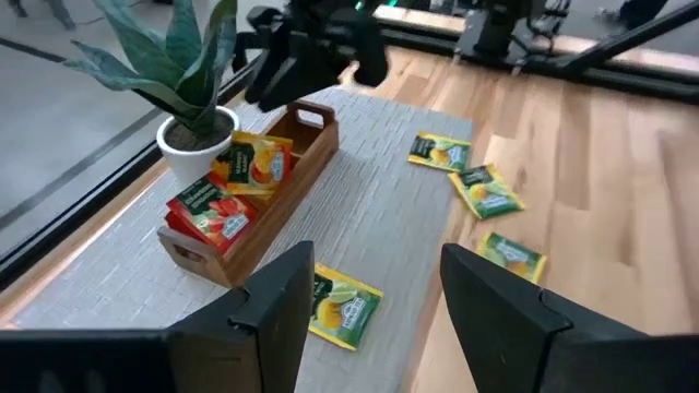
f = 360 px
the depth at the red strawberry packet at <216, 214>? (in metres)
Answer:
0.349 m.
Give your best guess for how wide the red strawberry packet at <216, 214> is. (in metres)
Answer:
0.068 m.
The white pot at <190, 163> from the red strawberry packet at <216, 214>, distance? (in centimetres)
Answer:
8.2 cm.
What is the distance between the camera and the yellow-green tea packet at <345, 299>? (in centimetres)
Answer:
34.5 cm.
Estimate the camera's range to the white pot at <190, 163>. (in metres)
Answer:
0.390 m.
